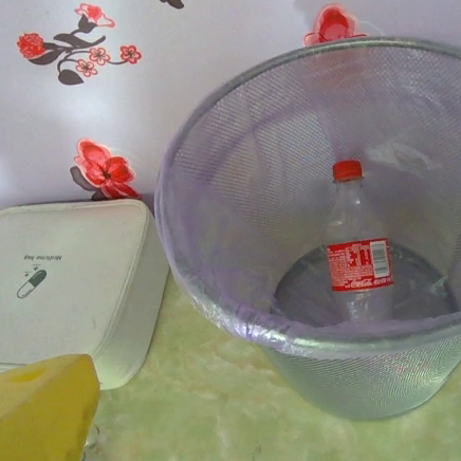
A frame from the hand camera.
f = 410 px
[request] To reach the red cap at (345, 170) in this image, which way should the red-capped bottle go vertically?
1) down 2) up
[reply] 2)
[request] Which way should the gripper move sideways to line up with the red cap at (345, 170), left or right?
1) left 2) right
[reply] 2)
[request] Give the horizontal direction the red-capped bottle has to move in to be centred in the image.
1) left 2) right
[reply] 1)
